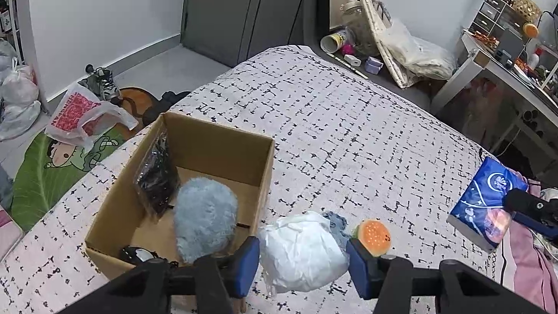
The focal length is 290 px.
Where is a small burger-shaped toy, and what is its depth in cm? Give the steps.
Pixel: (373, 237)
Opposite edges: (360, 222), (388, 250)
Size in the image = √((388 − 360)² + (250 − 222)²) = 40 px
Real size ≈ 5.2 cm
Depth = focal length × real size ÷ size in the image = 290 × 5.2 ÷ 40 = 37.7 cm
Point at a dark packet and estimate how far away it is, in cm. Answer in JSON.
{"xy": [155, 175], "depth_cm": 30.0}
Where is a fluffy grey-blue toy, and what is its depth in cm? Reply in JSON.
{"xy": [205, 219], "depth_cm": 27.2}
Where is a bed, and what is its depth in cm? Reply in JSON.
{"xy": [345, 119], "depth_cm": 56.5}
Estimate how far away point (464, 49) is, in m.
0.898
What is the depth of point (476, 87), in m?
0.885
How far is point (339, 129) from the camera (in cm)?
53.9
